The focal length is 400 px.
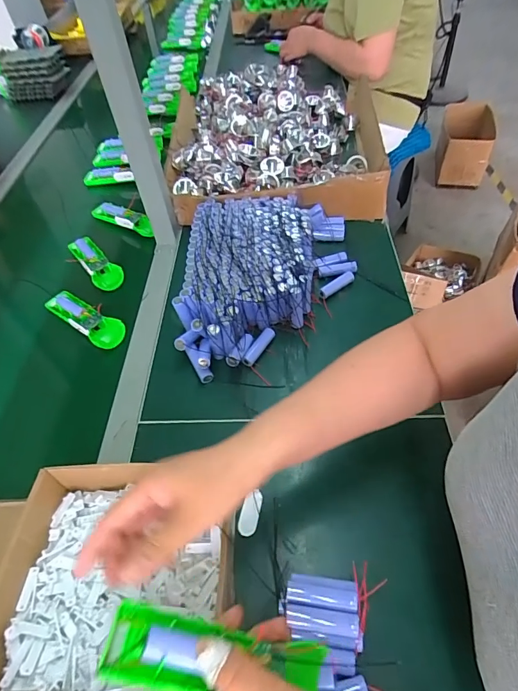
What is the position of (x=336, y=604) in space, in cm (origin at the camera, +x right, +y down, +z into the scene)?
(7.1, 23.9, 36.8)

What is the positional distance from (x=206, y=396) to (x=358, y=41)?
4.048 ft

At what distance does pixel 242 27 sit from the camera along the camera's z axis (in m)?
1.630

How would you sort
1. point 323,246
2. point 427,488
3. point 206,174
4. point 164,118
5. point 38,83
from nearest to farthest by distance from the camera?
point 427,488, point 323,246, point 206,174, point 164,118, point 38,83

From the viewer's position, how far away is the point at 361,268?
0.683 m

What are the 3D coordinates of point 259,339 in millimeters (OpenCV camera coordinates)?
(1, -9, 591)

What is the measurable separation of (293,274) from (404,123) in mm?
1161

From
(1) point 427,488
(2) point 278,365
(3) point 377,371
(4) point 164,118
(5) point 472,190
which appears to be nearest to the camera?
(3) point 377,371

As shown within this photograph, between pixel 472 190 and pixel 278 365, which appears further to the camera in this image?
pixel 472 190

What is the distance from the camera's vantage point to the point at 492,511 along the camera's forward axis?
257 mm

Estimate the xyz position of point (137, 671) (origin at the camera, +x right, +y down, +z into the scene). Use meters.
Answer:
(-0.077, 0.206, 0.252)

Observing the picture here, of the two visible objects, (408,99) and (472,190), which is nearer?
(408,99)

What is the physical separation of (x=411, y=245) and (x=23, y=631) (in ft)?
6.560

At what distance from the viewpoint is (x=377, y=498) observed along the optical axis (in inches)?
17.71

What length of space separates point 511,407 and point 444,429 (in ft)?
0.657

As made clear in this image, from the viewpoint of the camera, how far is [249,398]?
1.776 ft

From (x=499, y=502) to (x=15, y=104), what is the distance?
1.810 meters

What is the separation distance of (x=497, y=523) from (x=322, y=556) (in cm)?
21.6

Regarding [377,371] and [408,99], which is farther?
[408,99]

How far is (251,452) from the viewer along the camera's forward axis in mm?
319

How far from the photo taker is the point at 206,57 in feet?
5.184

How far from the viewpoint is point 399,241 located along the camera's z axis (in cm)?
195.0

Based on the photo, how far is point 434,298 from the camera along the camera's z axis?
1.025 m
